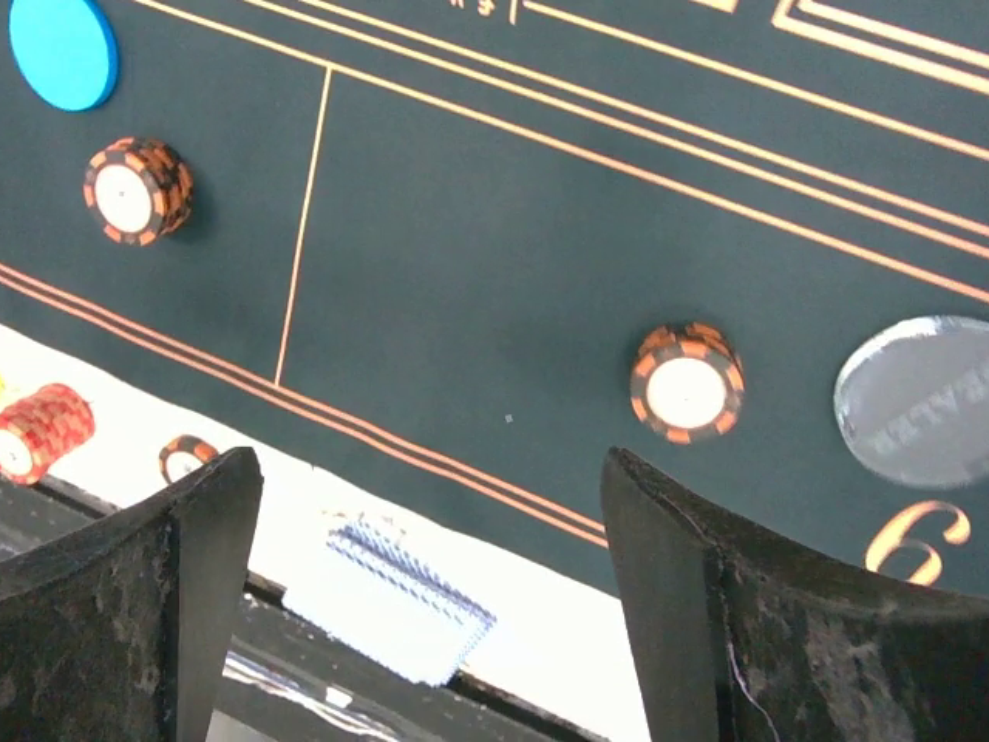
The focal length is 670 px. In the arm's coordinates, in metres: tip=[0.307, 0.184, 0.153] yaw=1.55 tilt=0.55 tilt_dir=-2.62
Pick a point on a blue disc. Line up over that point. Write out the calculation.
Blue disc: pixel (64, 39)
Going straight down, the gripper lands at: (548, 292)
Gap right in the image ~ -0.208 m
Gap up in the image ~ 0.098 m
Image right, in the arm's axes = (cos(yaw), sin(yaw)) = (cos(1.55), sin(1.55)) = (0.021, 1.000)
Image up, in the arm's axes = (-sin(yaw), cos(yaw)) = (-1.000, 0.021)
Move = gap right * image right + gap up * image up = -0.208 * (0.021, 1.000) + 0.098 * (-1.000, 0.021) = (-0.102, -0.206) m
Target = tip + move = (0.307, 0.184) + (-0.102, -0.206) = (0.205, -0.022) m
Distance to move = sqrt((-0.102)**2 + (-0.206)**2) = 0.230 m
Already lined up (within 0.02 m)? 0.230 >= 0.02, so no
